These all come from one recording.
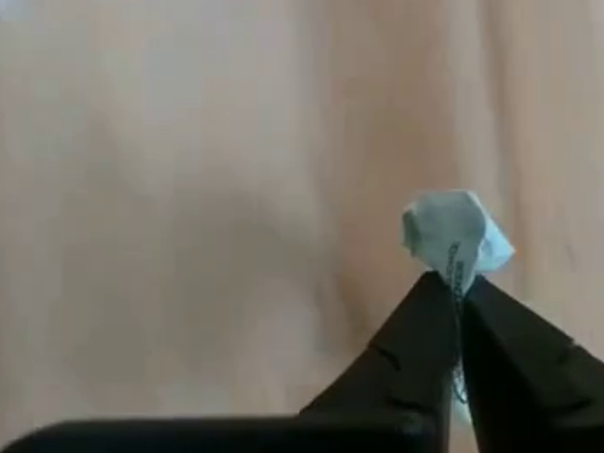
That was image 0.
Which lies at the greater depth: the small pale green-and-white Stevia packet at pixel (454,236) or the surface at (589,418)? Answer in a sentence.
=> The farther one is the small pale green-and-white Stevia packet at pixel (454,236).
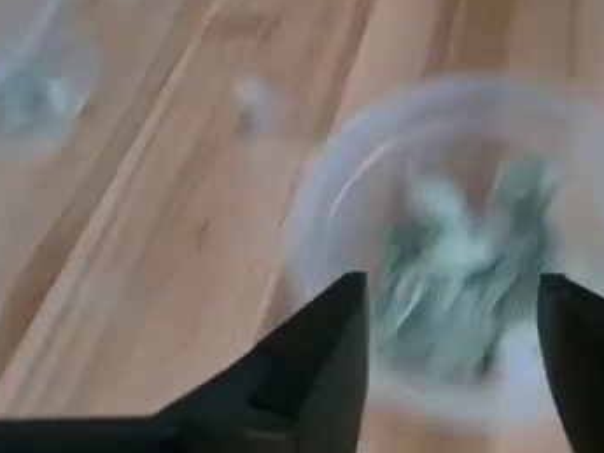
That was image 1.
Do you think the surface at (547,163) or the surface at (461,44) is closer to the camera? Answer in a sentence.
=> It looks like the surface at (547,163) is nearer.
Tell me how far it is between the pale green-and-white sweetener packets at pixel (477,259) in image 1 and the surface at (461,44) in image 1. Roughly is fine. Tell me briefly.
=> Roughly 11 cm in a straight line.
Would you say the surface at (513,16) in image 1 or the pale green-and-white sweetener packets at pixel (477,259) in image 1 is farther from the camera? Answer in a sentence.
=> The surface at (513,16) in image 1 is further.
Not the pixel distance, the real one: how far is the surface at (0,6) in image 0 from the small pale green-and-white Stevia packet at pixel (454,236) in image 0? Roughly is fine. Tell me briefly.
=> About 11 cm apart.
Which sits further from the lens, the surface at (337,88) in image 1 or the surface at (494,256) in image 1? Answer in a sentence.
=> The surface at (337,88) in image 1, it's more distant.
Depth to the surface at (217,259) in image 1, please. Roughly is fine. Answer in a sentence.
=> The depth is 22 cm.
